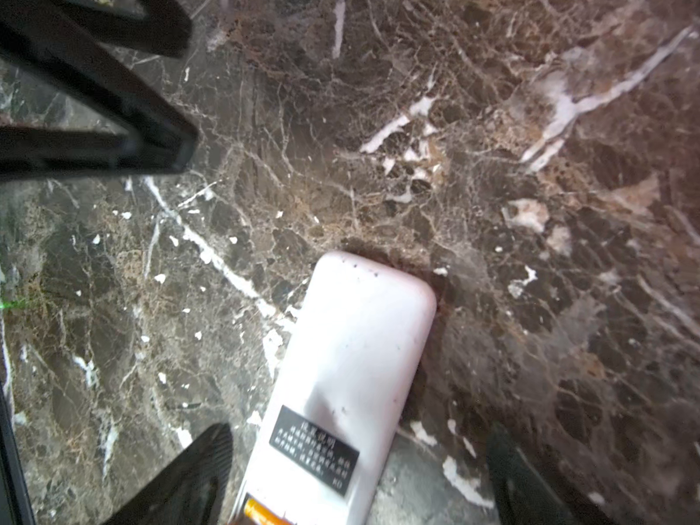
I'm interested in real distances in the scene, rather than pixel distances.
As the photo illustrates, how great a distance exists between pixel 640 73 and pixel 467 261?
92 millimetres

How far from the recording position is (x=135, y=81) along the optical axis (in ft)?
0.23

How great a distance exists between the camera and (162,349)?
175mm

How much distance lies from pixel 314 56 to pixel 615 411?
0.666 feet

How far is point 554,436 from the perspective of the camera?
4.08 inches

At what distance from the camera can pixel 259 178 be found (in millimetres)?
168

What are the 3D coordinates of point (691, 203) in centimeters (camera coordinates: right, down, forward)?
(11.9, -1.9, 10.1)

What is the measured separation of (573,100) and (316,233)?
4.79 inches

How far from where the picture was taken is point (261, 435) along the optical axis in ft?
0.41

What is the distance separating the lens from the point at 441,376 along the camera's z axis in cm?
12.1

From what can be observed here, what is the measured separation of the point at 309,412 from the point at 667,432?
0.12m

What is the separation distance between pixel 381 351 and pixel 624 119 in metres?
0.12

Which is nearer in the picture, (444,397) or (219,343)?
(444,397)

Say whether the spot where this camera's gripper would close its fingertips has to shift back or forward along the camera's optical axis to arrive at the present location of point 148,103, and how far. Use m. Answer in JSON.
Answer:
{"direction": "back", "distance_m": 0.020}

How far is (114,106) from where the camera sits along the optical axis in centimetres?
7.0

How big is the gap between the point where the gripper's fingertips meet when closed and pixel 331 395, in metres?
0.03

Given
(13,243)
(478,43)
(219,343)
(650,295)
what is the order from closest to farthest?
(650,295) < (478,43) < (219,343) < (13,243)

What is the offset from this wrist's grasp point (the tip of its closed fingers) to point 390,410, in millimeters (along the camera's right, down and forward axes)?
(14, -1, 17)

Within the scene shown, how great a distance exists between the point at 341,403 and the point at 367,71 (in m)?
0.15

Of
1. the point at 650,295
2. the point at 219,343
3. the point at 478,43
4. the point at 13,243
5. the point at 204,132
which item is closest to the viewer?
the point at 650,295

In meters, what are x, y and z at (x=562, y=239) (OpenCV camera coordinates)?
(0.083, -0.008, 0.112)

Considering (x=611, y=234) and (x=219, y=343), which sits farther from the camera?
(x=219, y=343)

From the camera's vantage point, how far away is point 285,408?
0.12m

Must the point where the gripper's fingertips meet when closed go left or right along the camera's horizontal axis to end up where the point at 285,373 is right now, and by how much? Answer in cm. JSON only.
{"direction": "left", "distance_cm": 2.9}

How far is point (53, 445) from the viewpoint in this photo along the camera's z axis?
0.20 m

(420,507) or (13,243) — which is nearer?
(420,507)

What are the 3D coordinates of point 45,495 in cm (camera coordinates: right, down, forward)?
(-19.9, 14.3, 19.2)
